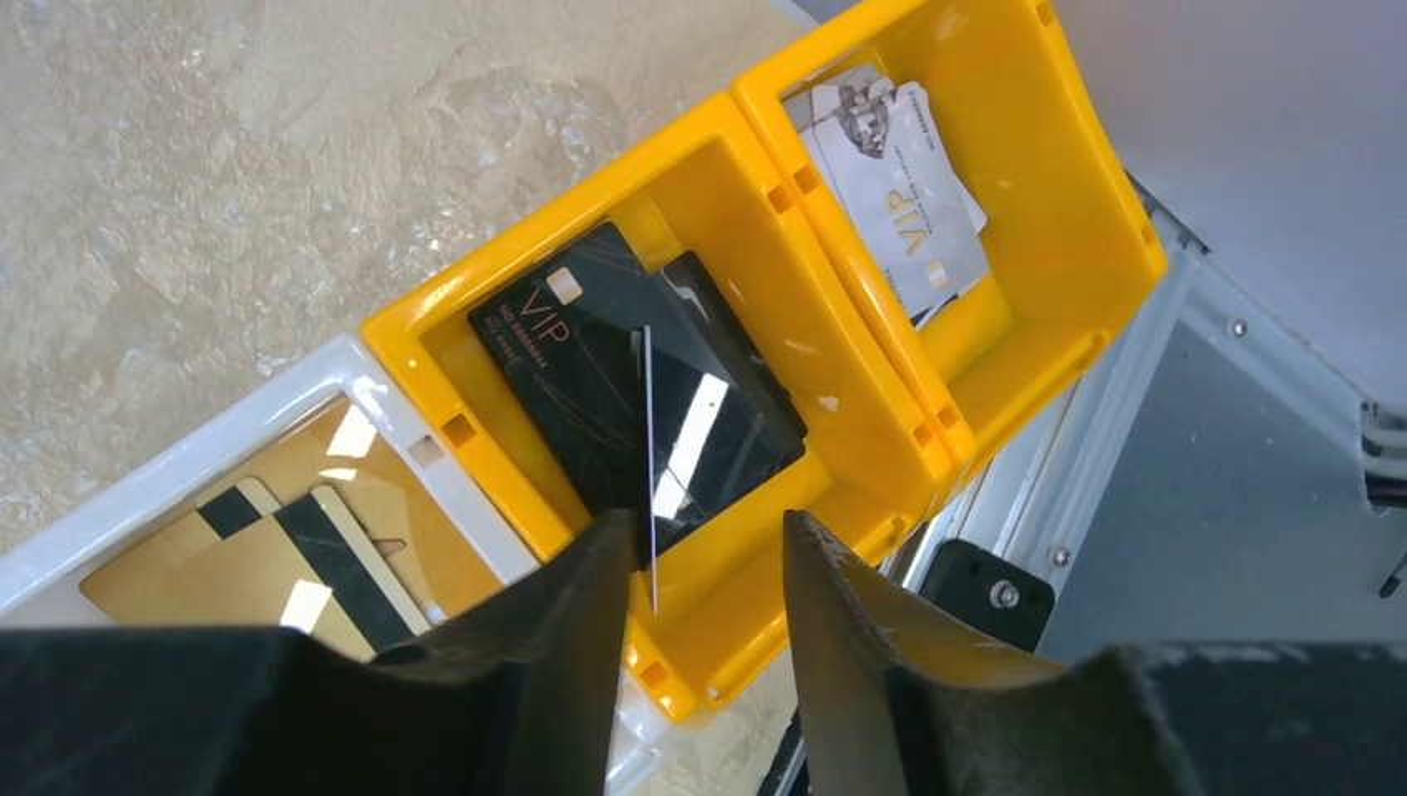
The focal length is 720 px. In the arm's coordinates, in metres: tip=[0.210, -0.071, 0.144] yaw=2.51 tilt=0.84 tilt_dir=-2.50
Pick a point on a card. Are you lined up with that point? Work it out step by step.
Card: at (647, 448)
Where the gripper would land if lowered vertically: (606, 475)
Error right in the picture ≈ 0.015 m
Error up in the picture ≈ 0.010 m
Picture right, in the arm's axes = (cos(yaw), sin(yaw)) = (cos(2.51), sin(2.51)) = (-0.807, 0.590)
Picture up, in the arm's axes = (-sin(yaw), cos(yaw)) = (-0.590, -0.807)
Move = error right · picture right + error up · picture up = 0.015 · (-0.807, 0.590) + 0.010 · (-0.590, -0.807) = (-0.018, 0.001) m
Goal = tip + move = (0.210, -0.071) + (-0.018, 0.001) = (0.192, -0.070) m
Length of the move = √((-0.018)² + 0.001²) = 0.018 m
Lined up (within 0.02 m)? 0.018 < 0.02, so yes
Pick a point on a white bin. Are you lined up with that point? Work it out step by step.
White bin: at (183, 465)
Where the gripper would land if lowered vertically: (606, 475)
Error right in the picture ≈ -0.109 m
Error up in the picture ≈ 0.013 m
Picture right, in the arm's axes = (cos(yaw), sin(yaw)) = (cos(2.51), sin(2.51)) = (-0.807, 0.590)
Picture up, in the arm's axes = (-sin(yaw), cos(yaw)) = (-0.590, -0.807)
Move = error right · picture right + error up · picture up = -0.109 · (-0.807, 0.590) + 0.013 · (-0.590, -0.807) = (0.080, -0.075) m
Goal = tip + move = (0.210, -0.071) + (0.080, -0.075) = (0.290, -0.146) m
Length of the move = √(0.080² + (-0.075)²) = 0.110 m
Lined up (within 0.02 m)? 0.110 ≥ 0.02, so no
